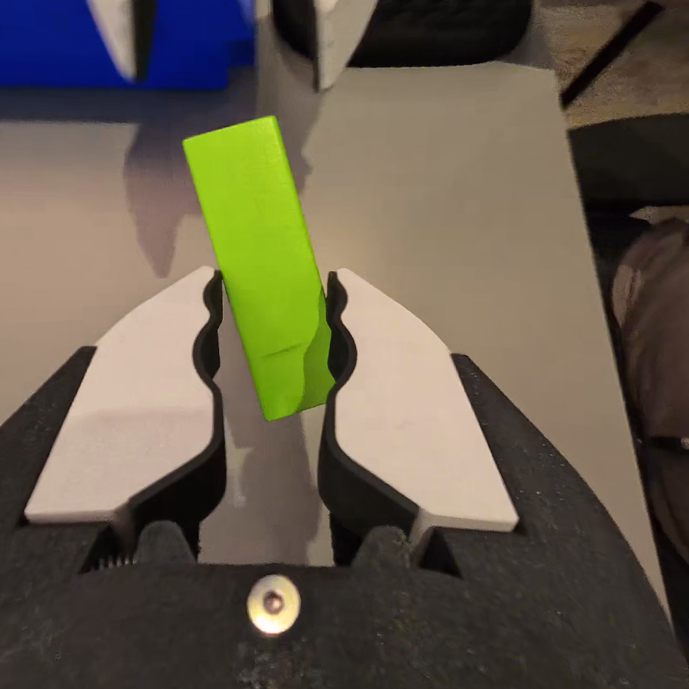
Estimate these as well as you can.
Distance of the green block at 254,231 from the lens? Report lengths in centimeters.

12.6

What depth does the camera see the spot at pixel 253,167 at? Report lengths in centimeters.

12.3

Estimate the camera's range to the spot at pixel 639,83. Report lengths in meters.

1.255

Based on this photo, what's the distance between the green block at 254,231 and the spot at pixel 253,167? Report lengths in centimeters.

1.9

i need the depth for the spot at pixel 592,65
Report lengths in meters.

0.775

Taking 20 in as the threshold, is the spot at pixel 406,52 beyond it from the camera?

no

